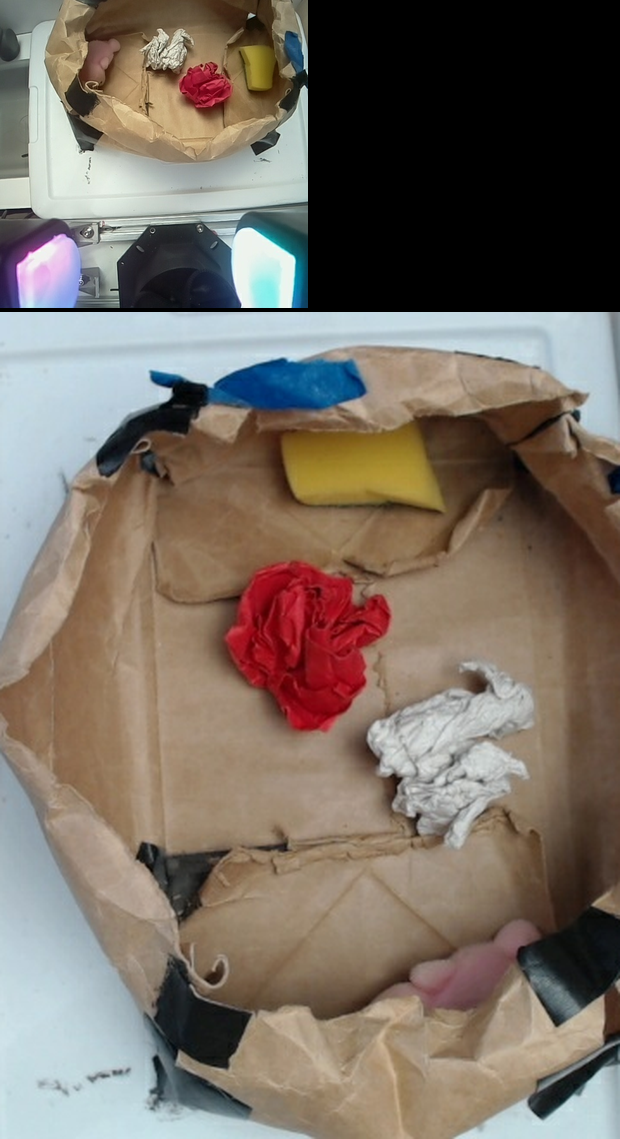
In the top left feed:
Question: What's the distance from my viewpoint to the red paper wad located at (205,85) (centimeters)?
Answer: 25.0 centimeters

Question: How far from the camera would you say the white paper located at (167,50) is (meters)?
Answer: 0.258 meters

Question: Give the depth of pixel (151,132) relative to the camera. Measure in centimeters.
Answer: 16.6 centimeters

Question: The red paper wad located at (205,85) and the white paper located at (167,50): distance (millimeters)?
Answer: 64 millimeters

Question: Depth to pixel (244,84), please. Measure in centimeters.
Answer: 29.1 centimeters

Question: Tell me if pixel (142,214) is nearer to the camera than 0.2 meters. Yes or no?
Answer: no

